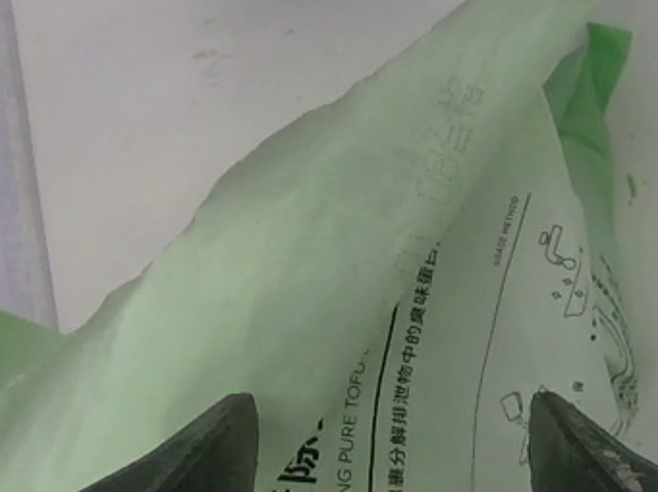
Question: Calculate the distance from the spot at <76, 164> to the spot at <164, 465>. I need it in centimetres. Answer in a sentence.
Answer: The distance from the spot at <76, 164> to the spot at <164, 465> is 52.1cm.

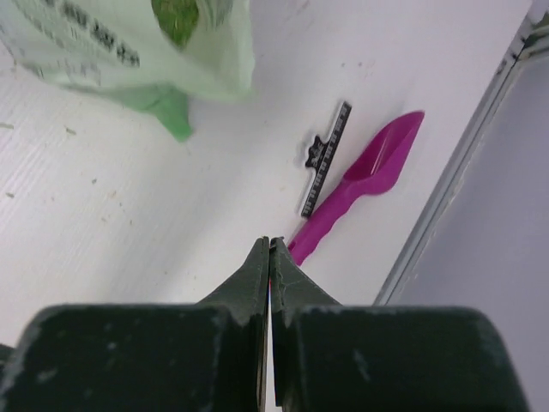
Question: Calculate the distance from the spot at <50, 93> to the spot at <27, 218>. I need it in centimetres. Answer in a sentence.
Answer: The distance from the spot at <50, 93> to the spot at <27, 218> is 12.1cm.

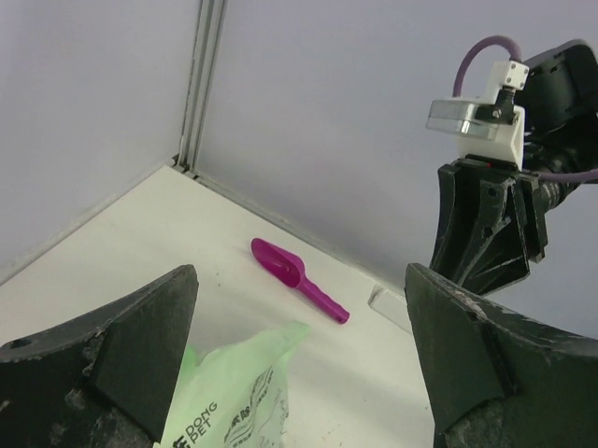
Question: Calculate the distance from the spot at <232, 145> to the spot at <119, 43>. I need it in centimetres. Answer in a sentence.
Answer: The distance from the spot at <232, 145> to the spot at <119, 43> is 32.2cm.

